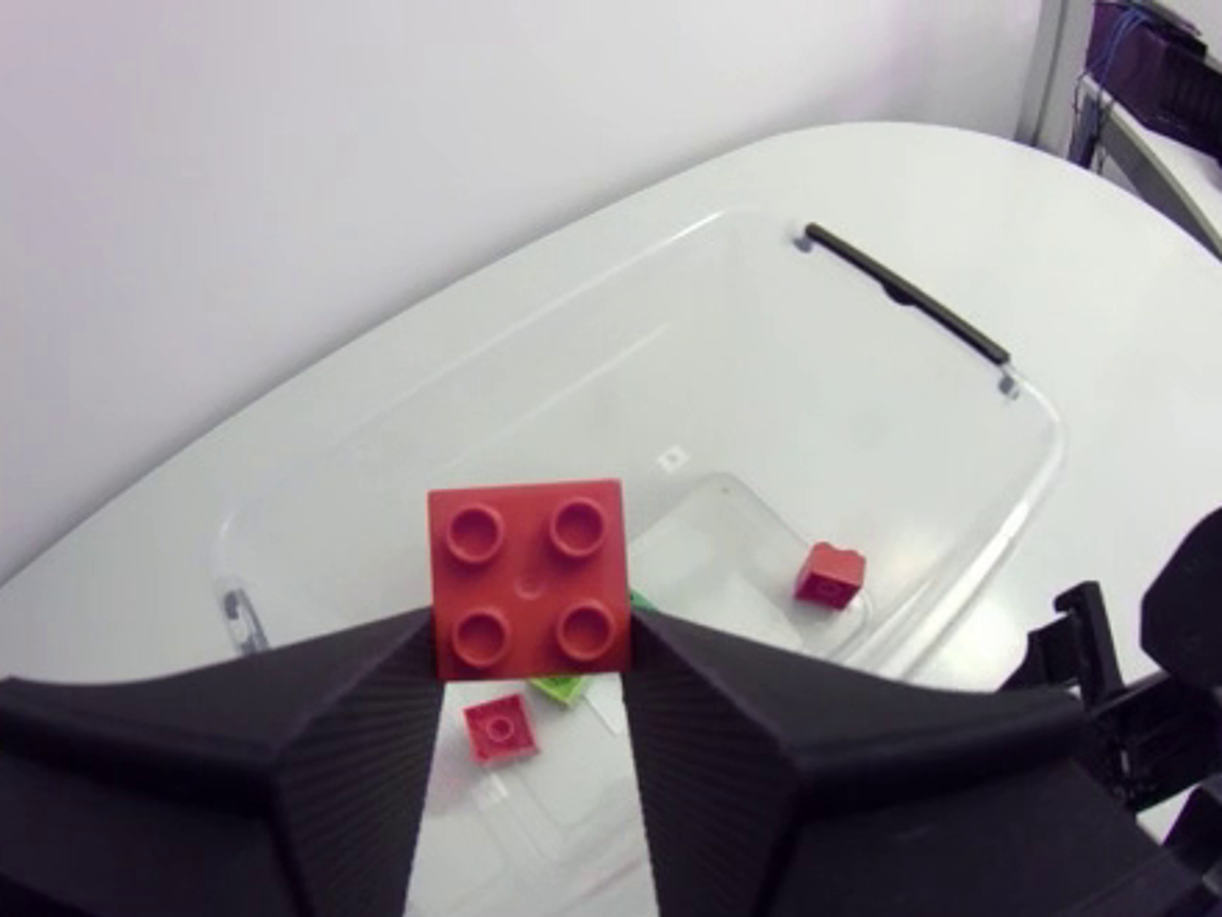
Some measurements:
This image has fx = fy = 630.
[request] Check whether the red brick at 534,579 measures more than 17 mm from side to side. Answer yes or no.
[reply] yes
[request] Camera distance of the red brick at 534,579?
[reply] 10.1 cm
